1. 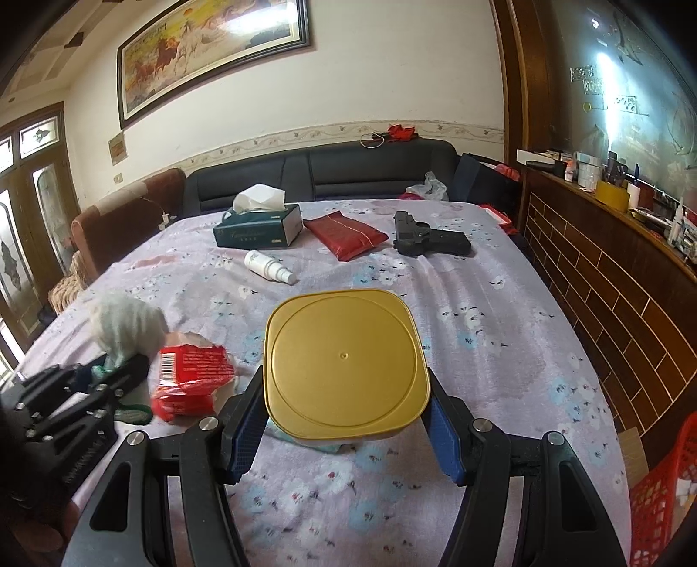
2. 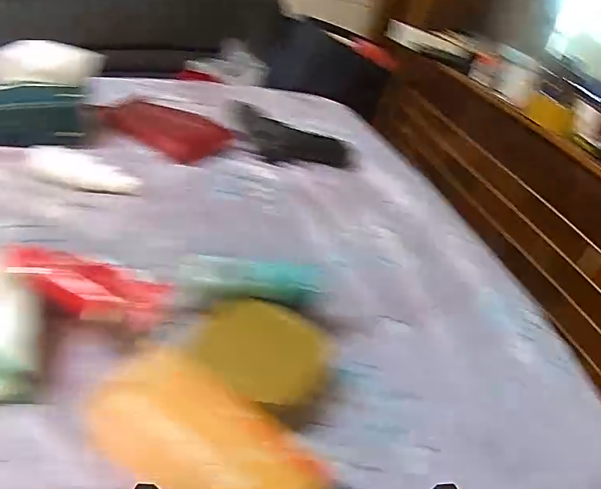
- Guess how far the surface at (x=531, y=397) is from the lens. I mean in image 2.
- 0.305 m
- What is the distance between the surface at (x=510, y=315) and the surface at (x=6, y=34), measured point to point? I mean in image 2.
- 1.527 m
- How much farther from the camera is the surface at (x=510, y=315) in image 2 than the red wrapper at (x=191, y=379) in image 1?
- 0.202 m
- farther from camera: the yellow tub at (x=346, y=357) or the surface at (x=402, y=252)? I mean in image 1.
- the surface at (x=402, y=252)
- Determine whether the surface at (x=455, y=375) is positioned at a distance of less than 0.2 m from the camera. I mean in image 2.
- no
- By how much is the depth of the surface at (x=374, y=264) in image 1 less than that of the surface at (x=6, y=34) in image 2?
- 0.852 m
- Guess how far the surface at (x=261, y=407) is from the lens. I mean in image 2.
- 0.215 m
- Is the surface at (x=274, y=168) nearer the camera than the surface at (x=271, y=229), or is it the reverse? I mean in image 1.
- the surface at (x=271, y=229)
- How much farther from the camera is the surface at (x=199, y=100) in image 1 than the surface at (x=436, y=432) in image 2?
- 1.102 m
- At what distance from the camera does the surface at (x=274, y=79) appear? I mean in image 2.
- 1.429 m
